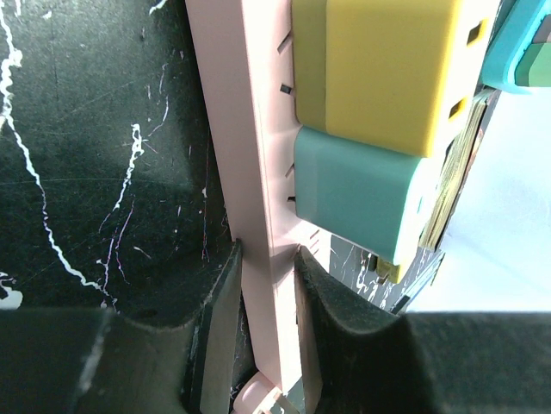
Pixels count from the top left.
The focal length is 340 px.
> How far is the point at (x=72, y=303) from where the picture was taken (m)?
0.107
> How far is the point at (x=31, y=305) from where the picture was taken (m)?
0.097
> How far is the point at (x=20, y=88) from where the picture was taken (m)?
0.076
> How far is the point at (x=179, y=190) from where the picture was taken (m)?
0.122
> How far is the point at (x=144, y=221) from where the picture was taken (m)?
0.116
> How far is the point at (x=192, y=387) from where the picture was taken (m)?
0.064
